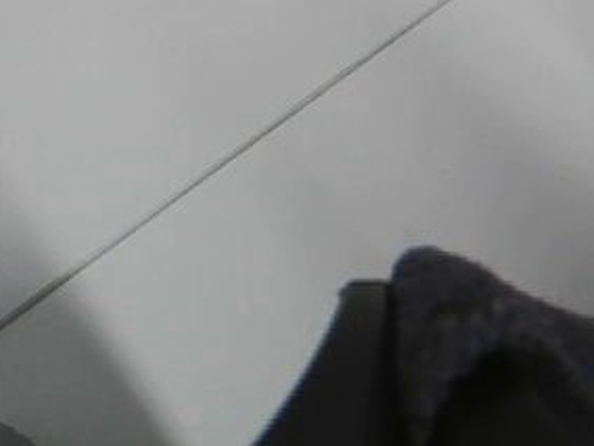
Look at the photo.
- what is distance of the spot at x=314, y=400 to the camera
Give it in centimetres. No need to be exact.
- about 9 cm
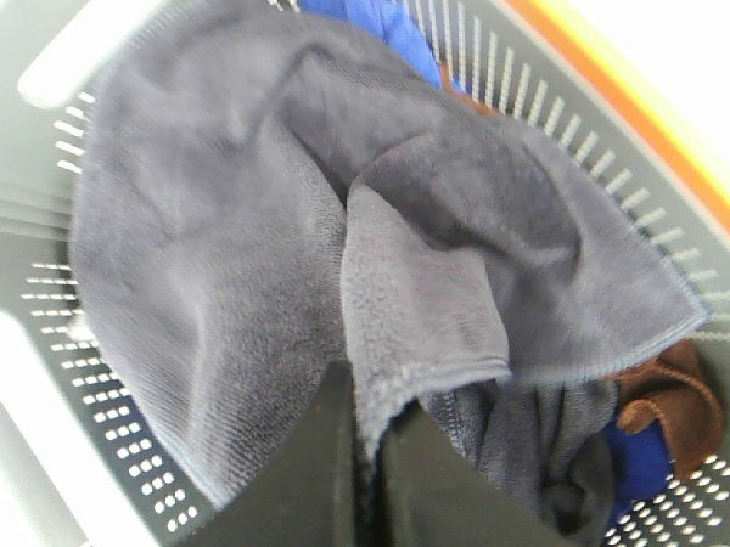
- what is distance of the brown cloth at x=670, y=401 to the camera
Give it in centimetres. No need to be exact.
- about 30 cm
